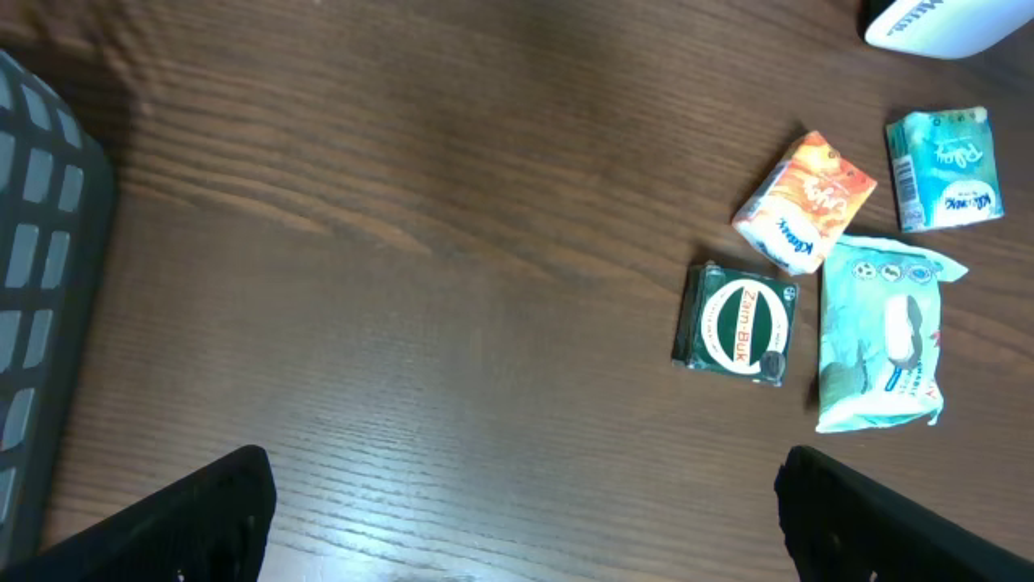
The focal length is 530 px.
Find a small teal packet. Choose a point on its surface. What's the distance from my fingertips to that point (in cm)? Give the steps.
Where the fingertips would meet: at (515, 477), depth ≈ 9.5 cm
Small teal packet: at (941, 167), depth ≈ 32.8 cm
Forward = object depth - fingertip depth = 32.8 - 9.5 = 23.3 cm
Right of the fingertips ≈ 26.7 cm
Down from the fingertips ≈ -11.2 cm
Total distance = √(forward² + right² + down²) = √(23.3² + 26.7² + (-11.2)²) = 37.2 cm
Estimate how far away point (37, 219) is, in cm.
22.1
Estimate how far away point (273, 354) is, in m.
0.30
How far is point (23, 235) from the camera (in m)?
0.21
